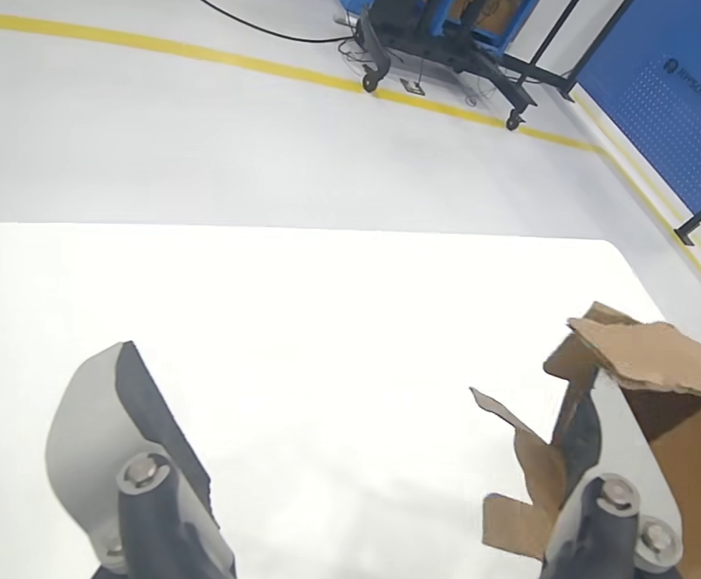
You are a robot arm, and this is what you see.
For this photo, is the spot at (302, 6) or the spot at (476, 178) closer to the camera? The spot at (476, 178).
Of the spot at (40, 137) and the spot at (393, 476), which one is farther from the camera? The spot at (40, 137).
Find the distance between the spot at (227, 372) and the camera. Round it. Spell it out. Thirty-one centimetres.
